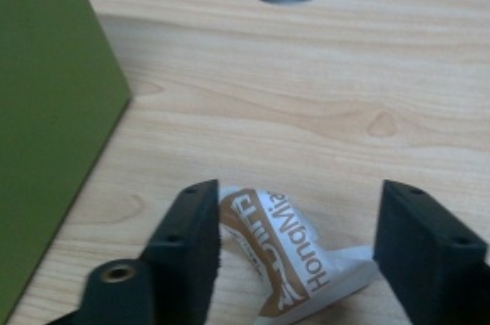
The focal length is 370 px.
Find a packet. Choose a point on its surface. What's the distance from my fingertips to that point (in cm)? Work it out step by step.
Where the fingertips would meet: pixel (291, 215), depth ≈ 11.2 cm
Packet: pixel (289, 259), depth ≈ 10.8 cm
Ahead = object depth − fingertip depth = 10.8 − 11.2 = -0.4 cm
Right of the fingertips ≈ -0.1 cm
Down from the fingertips ≈ 1.3 cm
Distance = √(ahead² + right² + down²) = √((-0.4)² + (-0.1)² + 1.3²) = 1.4 cm
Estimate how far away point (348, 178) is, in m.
0.15
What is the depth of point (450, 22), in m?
0.20
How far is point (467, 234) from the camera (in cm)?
7.1
